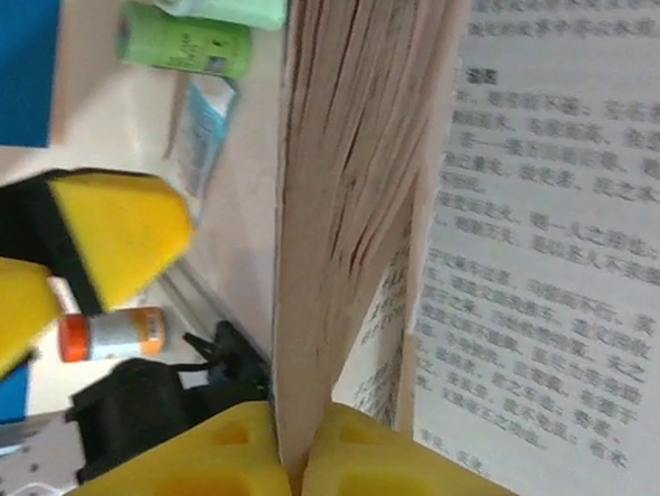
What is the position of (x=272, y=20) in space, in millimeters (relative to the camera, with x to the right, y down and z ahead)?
(-45, -179, 470)

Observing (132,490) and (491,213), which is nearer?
(132,490)

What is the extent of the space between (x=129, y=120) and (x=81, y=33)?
0.106 metres

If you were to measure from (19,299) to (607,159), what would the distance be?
0.760 ft

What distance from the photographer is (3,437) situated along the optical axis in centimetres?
68.9

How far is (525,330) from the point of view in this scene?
0.295m

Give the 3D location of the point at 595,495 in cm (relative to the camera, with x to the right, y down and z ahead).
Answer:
(11.5, 10.7, 27.7)

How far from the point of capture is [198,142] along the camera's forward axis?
593 mm

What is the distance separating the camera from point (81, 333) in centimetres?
62.7

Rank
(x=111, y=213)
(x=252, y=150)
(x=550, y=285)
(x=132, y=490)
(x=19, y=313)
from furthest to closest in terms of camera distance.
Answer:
(x=252, y=150), (x=550, y=285), (x=111, y=213), (x=19, y=313), (x=132, y=490)

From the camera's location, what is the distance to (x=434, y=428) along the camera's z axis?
355mm

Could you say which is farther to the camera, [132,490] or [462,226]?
[462,226]

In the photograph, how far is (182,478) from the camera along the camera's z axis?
72mm

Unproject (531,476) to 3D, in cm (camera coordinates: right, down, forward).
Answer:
(9.5, 10.8, 30.0)

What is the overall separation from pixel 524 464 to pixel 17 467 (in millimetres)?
328

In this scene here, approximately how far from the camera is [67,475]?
0.399m

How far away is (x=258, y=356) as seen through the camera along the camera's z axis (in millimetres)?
528

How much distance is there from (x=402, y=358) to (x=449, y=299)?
0.222 m

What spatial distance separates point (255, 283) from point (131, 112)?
27.2cm

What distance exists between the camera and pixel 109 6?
0.597 meters

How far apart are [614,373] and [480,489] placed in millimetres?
219

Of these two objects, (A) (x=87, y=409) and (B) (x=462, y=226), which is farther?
(A) (x=87, y=409)

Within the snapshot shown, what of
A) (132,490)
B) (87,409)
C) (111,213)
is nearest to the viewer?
(132,490)
